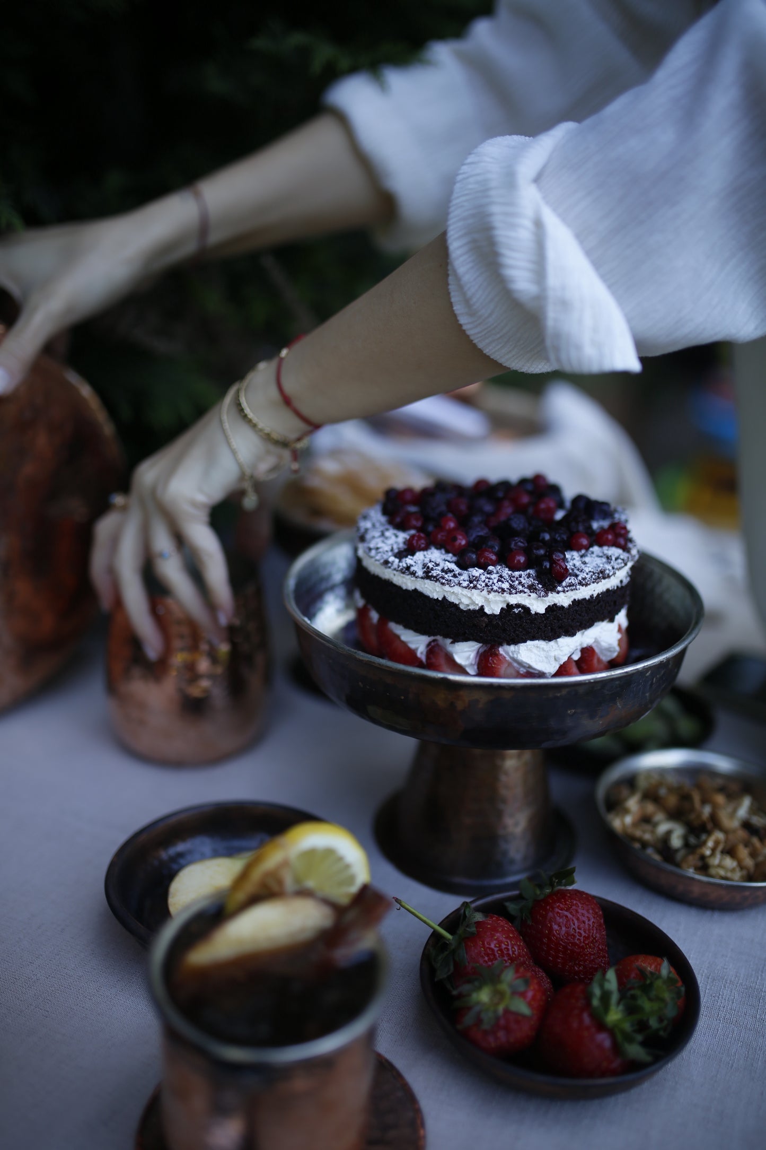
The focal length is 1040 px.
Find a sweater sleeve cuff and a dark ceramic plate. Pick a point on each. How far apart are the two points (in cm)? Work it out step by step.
Sweater sleeve cuff: at (527, 268), depth ≈ 50.1 cm
Dark ceramic plate: at (524, 1064), depth ≈ 49.3 cm
Difference in the image plane ≈ 38.0 cm
Depth difference = 50.1 - 49.3 = 0.8 cm
Total distance = sqrt(difference in the image plane^2 + depth difference^2) = sqrt(38.0^2 + 0.8^2) = 38.0 cm
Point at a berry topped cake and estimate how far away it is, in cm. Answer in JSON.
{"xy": [494, 578], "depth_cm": 55.7}
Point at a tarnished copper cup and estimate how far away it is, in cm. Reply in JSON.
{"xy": [192, 680], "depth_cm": 69.8}
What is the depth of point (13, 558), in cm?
73.9
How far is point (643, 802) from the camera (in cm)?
67.1
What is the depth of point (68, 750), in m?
0.742
